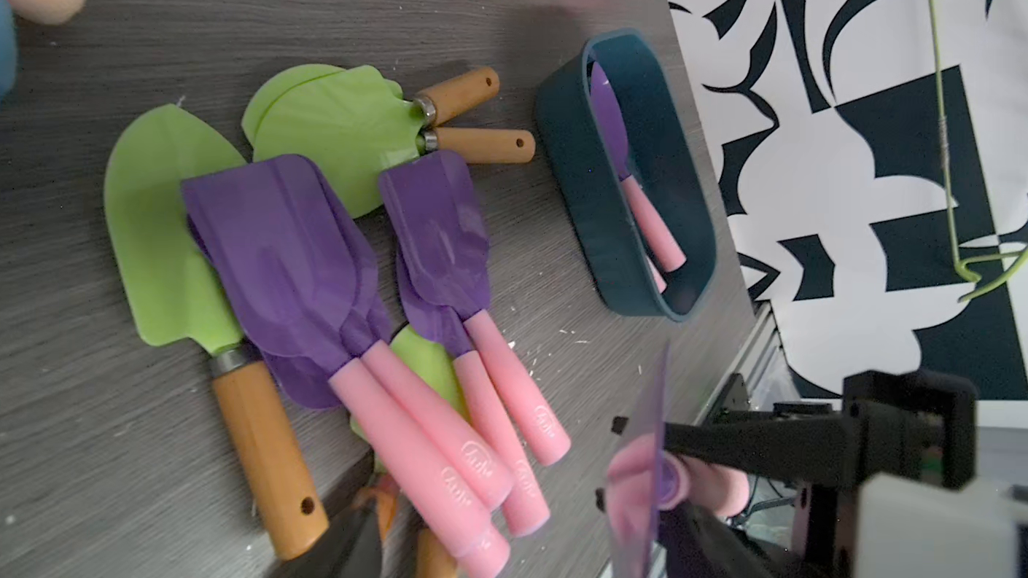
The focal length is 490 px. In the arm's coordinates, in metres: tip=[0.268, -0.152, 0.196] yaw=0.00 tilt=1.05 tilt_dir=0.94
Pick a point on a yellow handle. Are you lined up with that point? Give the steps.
Yellow handle: pixel (251, 409)
Going straight down, the gripper lands at: (224, 475)
Gap right in the picture ≈ -0.001 m
Gap up in the picture ≈ 0.025 m
Picture right, in the arm's axes = (cos(yaw), sin(yaw)) = (cos(0.00), sin(0.00)) = (1.000, 0.000)
Picture up, in the arm's axes = (-sin(yaw), cos(yaw)) = (0.000, 1.000)
Move = gap right · picture right + gap up · picture up = -0.001 · (1.000, 0.000) + 0.025 · (0.000, 1.000) = (-0.001, 0.025) m
Goal = tip + move = (0.268, -0.152) + (-0.001, 0.025) = (0.267, -0.127) m
Distance to move = √((-0.001)² + 0.025²) = 0.025 m
Lined up (within 0.02 m)? 0.025 ≥ 0.02, so no
